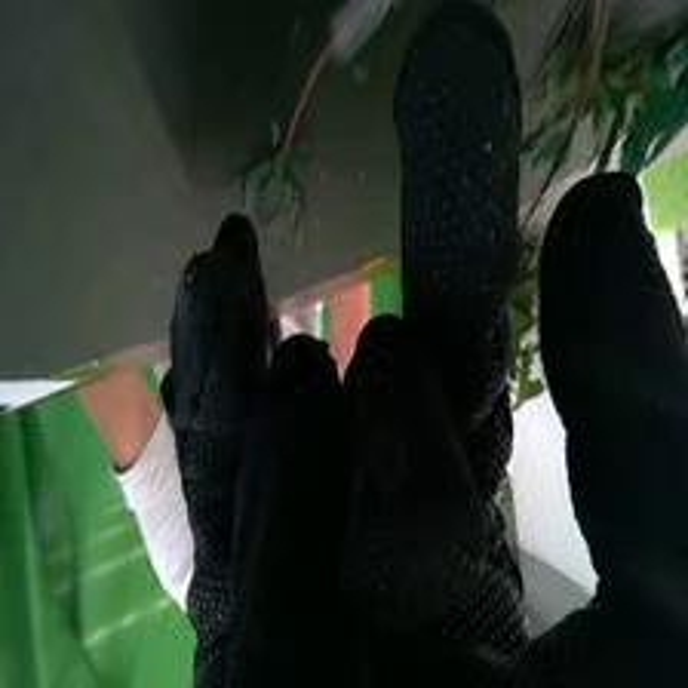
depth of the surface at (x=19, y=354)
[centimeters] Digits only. 20.2
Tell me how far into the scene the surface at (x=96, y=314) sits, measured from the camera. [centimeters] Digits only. 19.9
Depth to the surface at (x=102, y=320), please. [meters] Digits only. 0.211
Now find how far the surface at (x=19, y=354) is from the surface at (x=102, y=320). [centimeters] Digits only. 4.4
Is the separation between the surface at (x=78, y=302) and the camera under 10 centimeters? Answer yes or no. no
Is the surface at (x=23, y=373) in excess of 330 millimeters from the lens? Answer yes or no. no
